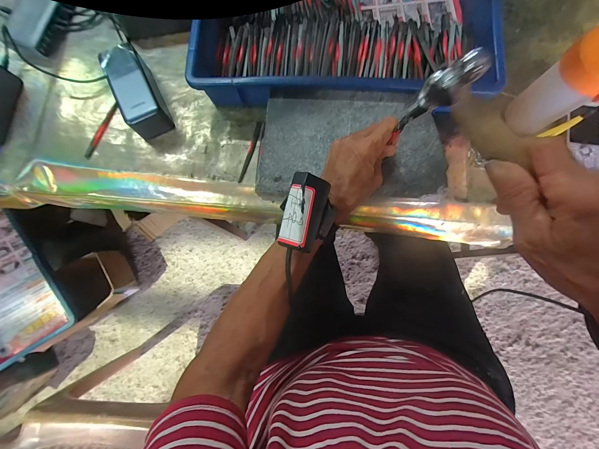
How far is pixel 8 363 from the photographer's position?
0.688m

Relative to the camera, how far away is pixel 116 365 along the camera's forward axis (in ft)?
2.352

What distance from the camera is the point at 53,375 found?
32.31 inches

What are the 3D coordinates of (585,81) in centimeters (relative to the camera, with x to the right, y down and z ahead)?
(31.7, -15.9, 29.9)

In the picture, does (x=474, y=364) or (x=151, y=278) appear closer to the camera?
(x=474, y=364)

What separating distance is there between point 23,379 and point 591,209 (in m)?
1.194

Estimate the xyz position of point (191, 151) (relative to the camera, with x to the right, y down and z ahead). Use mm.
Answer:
(-168, -113, 421)

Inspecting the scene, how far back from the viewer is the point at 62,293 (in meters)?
0.740

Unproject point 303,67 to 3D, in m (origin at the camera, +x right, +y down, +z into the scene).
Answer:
(0.005, -0.234, 0.403)

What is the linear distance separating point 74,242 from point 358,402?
1077 mm

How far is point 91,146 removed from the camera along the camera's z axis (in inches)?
16.57

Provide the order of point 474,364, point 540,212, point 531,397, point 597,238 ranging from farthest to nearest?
point 531,397
point 474,364
point 540,212
point 597,238

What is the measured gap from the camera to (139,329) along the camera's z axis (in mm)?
885

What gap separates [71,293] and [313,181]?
84.1cm

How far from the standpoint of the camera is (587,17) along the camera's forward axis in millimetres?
439

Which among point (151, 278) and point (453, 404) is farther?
point (151, 278)

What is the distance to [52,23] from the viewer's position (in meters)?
0.451

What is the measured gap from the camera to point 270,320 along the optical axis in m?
0.256

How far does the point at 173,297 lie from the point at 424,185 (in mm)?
851

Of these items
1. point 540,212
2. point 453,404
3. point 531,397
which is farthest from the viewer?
point 531,397

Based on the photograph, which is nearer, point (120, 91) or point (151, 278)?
point (120, 91)

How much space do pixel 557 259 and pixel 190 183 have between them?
420 mm

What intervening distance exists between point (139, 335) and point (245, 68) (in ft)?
2.897
